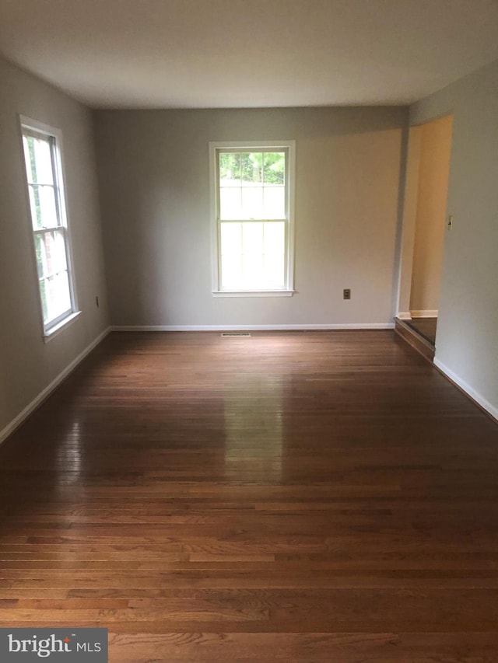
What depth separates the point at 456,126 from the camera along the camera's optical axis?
4.11m

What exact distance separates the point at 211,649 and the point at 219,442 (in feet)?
5.01

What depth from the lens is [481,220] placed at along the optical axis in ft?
12.2

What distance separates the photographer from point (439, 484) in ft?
9.05

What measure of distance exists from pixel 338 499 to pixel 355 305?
3.49 metres

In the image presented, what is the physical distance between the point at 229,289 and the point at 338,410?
253 cm

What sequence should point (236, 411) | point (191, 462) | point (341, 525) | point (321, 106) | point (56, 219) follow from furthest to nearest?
point (321, 106) > point (56, 219) > point (236, 411) > point (191, 462) > point (341, 525)

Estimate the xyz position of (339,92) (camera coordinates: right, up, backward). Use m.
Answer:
(0.81, 2.14, -4.52)

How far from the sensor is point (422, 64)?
3520 millimetres

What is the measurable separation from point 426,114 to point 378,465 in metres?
3.49

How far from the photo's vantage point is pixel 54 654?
1.78 metres

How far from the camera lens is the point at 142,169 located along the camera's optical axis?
544 centimetres

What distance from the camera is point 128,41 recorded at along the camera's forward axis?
9.61 ft

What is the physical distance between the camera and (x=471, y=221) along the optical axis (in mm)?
3873

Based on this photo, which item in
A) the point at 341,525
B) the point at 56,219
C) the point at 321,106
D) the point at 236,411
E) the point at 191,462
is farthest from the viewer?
the point at 321,106

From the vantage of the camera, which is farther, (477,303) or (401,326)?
(401,326)

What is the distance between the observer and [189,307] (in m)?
5.84

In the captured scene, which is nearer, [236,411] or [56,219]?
[236,411]

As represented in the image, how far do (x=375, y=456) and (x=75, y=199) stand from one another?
355 cm

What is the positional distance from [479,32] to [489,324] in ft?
6.11

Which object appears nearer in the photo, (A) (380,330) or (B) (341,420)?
(B) (341,420)

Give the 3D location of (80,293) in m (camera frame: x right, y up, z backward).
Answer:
(-1.62, 0.37, -4.86)

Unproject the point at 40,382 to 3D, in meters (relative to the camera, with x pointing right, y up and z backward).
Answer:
(-1.61, -0.40, -3.89)
